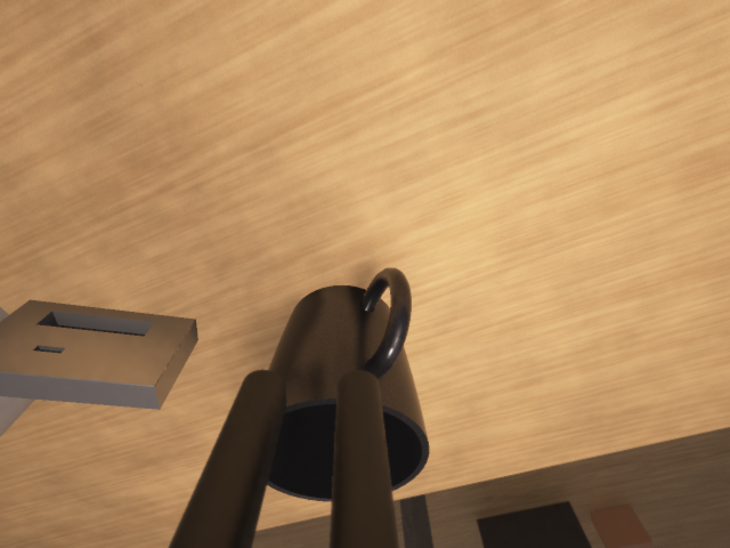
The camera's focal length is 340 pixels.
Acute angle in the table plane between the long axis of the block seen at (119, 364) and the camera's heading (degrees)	77
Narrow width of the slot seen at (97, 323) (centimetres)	1.4
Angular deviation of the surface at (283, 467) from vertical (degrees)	1
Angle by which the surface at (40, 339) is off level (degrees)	89
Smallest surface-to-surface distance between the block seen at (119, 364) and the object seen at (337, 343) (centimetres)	6.0
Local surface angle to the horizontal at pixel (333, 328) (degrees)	85
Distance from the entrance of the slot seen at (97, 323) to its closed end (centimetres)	1.2
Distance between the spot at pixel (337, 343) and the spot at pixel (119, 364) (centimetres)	13.3
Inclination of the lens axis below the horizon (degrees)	57
